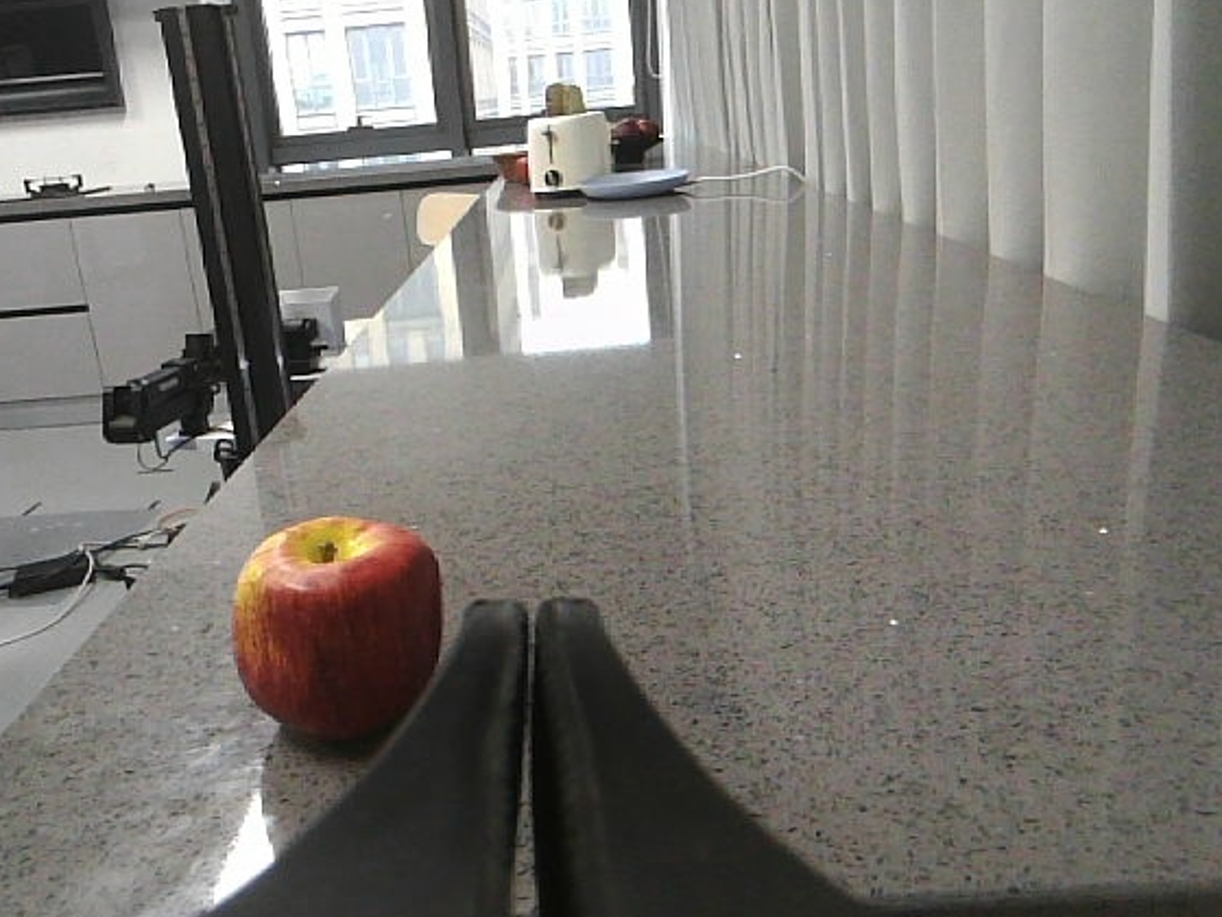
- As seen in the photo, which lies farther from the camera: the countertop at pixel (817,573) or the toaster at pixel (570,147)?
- The toaster
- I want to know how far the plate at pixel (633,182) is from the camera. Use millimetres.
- Approx. 2147 mm
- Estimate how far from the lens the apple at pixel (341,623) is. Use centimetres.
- Approx. 34.1 cm
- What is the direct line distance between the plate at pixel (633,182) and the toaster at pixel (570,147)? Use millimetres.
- Approx. 195 mm
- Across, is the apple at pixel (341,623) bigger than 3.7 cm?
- Yes
